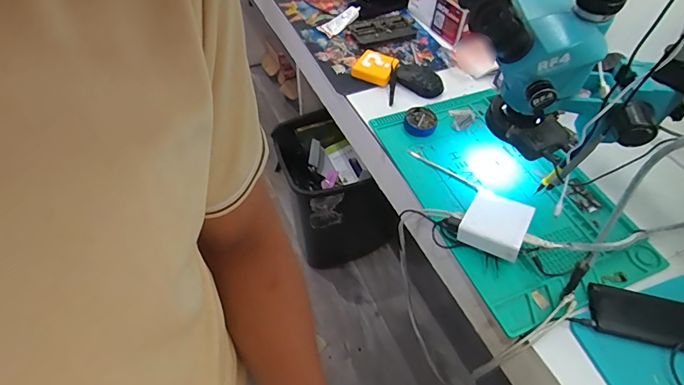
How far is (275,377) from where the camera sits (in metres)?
0.364

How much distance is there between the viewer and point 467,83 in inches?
31.93

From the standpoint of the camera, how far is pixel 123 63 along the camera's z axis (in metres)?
0.156

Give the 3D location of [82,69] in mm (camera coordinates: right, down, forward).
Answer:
(-93, -44, 143)

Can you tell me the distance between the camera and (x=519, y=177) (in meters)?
0.678

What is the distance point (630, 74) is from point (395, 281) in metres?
1.059

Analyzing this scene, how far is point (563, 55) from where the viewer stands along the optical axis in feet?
1.386

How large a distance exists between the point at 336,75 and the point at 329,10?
23.8 cm

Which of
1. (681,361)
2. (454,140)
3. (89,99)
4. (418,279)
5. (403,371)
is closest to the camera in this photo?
(89,99)

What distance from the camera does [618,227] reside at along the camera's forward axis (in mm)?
604

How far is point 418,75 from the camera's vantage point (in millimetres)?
788

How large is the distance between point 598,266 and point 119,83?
64.5 cm

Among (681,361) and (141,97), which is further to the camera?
(681,361)

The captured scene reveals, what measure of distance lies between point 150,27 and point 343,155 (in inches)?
40.79

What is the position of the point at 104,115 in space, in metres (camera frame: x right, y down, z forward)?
(-0.090, -0.029, 0.150)

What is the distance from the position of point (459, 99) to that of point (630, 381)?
542mm

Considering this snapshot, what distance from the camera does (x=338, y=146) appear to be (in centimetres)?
116.7

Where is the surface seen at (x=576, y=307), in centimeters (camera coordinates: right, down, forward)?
(31.5, 15.4, 53.1)

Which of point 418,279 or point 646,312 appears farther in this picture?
point 418,279

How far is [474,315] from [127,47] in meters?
0.616

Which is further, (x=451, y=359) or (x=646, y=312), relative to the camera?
(x=451, y=359)

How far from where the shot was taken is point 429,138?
72.0cm

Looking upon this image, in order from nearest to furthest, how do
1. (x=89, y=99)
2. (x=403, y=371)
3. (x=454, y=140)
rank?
(x=89, y=99)
(x=454, y=140)
(x=403, y=371)
